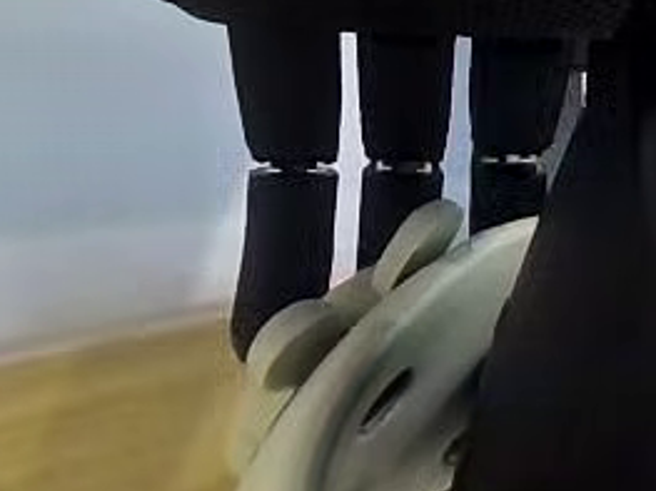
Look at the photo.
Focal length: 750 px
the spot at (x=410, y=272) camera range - 118 mm
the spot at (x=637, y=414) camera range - 62 mm
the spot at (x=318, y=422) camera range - 101 mm
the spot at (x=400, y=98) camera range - 150 mm
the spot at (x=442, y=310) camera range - 109 mm
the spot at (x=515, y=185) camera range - 141 mm
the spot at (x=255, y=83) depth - 147 mm
